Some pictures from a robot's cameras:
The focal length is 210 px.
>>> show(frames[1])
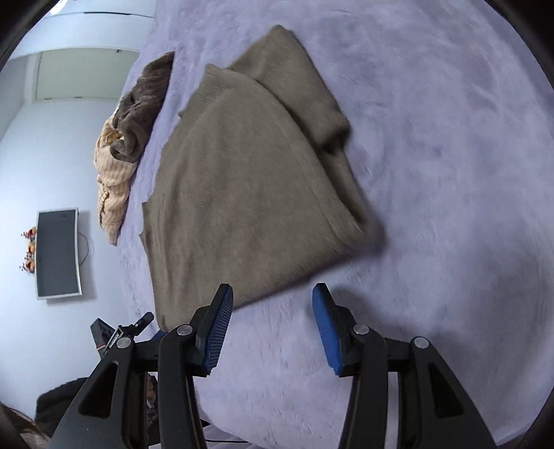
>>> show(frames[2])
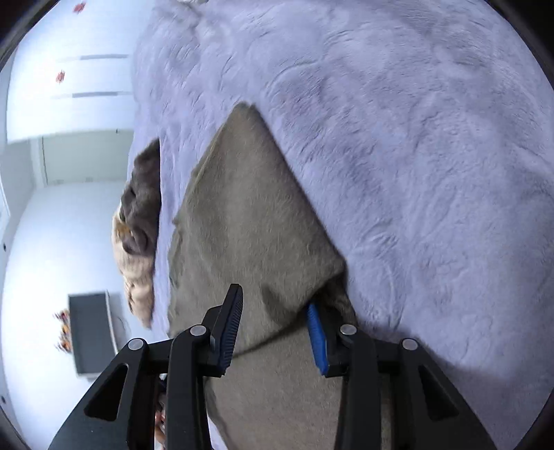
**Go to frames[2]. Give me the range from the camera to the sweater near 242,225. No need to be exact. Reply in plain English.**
It's 14 centimeters away.

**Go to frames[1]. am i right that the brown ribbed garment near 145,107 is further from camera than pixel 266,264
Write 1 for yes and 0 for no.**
1

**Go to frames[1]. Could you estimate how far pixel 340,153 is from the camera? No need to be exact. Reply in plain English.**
I'd estimate 12 centimeters.

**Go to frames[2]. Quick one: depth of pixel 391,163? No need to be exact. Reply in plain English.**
7 centimeters.

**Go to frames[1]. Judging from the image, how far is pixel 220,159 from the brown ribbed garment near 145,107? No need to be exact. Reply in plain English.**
Straight line: 42 centimeters.

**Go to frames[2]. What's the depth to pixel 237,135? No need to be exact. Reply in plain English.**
Around 15 centimeters.

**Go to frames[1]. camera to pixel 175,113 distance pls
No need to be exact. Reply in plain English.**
That's 31 centimeters.

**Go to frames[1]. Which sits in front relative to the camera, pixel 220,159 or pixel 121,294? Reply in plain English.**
Pixel 220,159 sits closer.

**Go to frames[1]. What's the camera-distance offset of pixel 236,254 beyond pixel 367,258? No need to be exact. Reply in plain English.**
by 7 centimeters

